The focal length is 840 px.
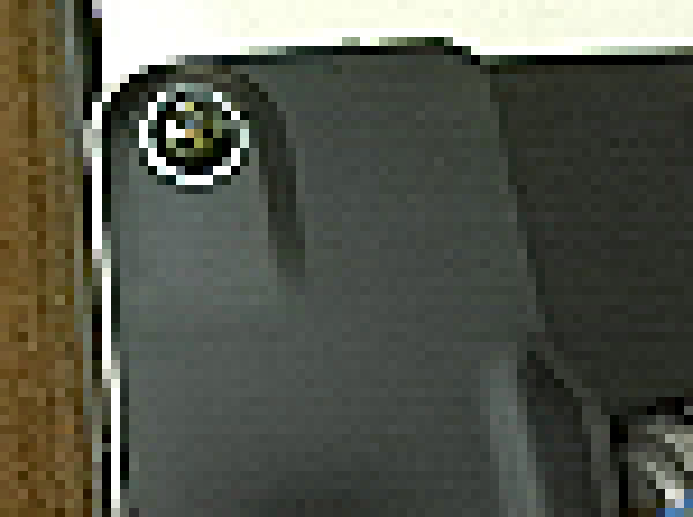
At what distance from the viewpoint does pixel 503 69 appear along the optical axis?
0.536 m

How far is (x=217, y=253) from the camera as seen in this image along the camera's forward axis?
1.404 feet

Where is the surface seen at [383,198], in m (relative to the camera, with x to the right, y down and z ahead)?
(0.020, -0.031, 0.447)

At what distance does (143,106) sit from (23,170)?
0.306 meters

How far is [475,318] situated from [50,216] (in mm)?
420

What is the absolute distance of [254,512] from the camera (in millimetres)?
390

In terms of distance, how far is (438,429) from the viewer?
1.333 feet

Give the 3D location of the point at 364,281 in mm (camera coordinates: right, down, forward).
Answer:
(10, 12, 431)

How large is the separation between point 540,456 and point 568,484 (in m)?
0.019

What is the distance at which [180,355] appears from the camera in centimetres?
41.3

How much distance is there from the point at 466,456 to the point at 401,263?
0.105 m

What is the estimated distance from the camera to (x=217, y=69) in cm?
45.7

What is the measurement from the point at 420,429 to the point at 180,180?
0.575 feet

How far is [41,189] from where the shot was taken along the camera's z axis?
0.712 meters

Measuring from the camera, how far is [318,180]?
17.58 inches

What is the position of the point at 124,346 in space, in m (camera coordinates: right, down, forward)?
(-0.107, 0.043, 0.414)

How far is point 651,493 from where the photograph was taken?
35.6cm

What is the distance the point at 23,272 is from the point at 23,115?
0.433ft
